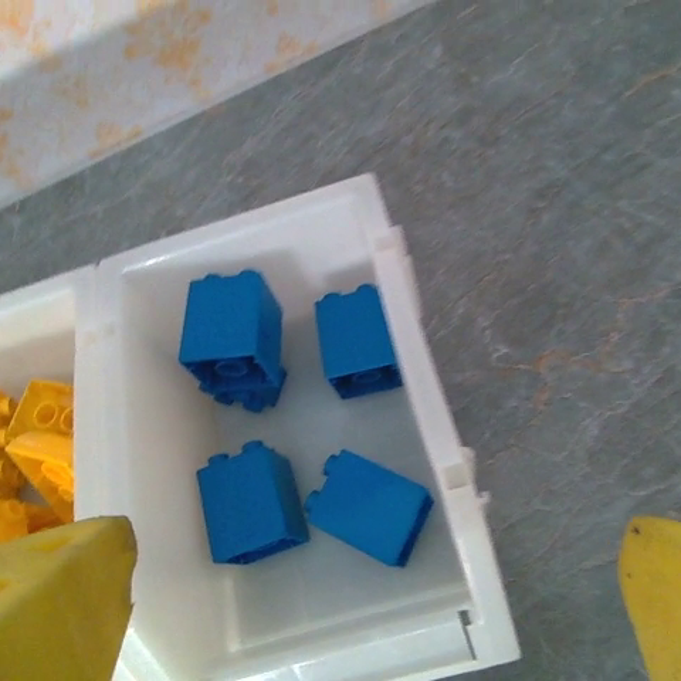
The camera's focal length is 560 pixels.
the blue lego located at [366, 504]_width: 41 mm
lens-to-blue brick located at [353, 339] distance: 243 mm
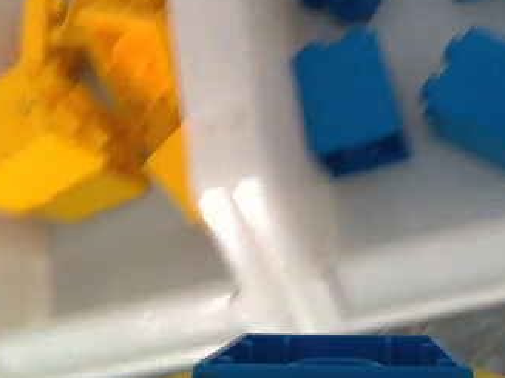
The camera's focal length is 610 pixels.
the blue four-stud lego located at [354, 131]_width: 30 mm
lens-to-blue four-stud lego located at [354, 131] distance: 199 mm
